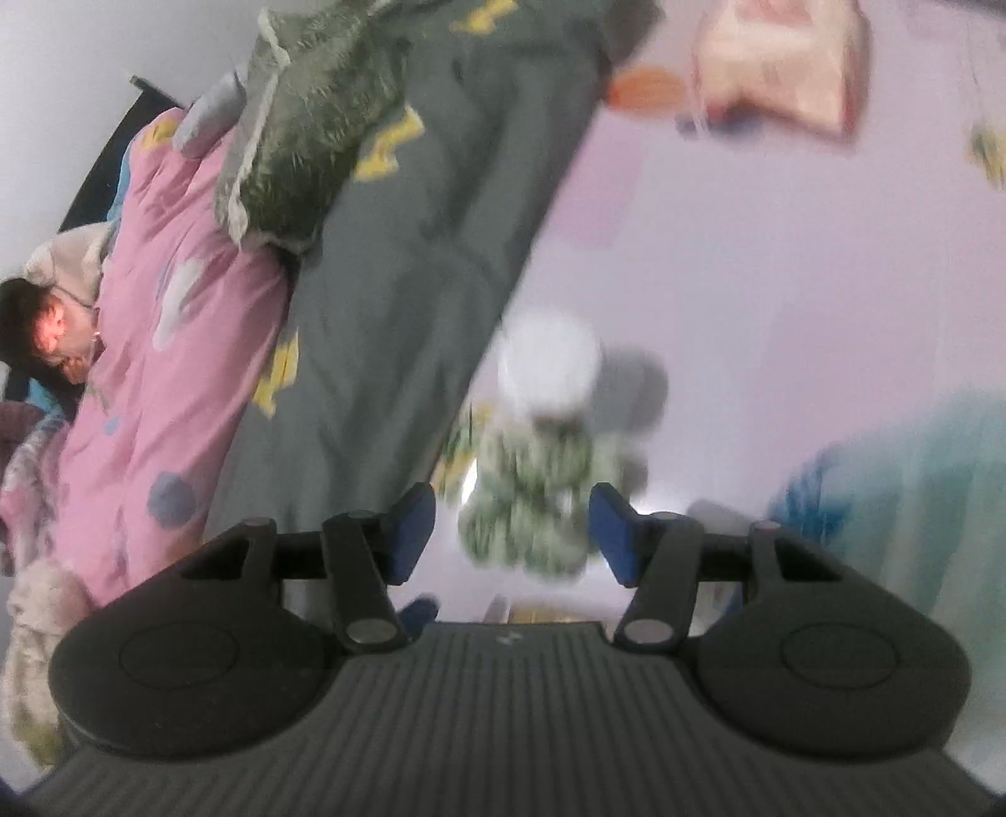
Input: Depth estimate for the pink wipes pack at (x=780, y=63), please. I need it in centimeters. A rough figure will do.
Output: 20cm
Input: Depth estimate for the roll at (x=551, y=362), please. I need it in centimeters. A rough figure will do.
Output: 21cm
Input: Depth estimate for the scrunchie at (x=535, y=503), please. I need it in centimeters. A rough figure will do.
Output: 23cm
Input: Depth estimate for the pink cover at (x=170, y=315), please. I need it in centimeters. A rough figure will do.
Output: 36cm
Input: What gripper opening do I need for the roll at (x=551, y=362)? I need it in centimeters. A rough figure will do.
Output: 5cm
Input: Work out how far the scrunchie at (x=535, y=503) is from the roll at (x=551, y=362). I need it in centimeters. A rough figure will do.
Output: 7cm
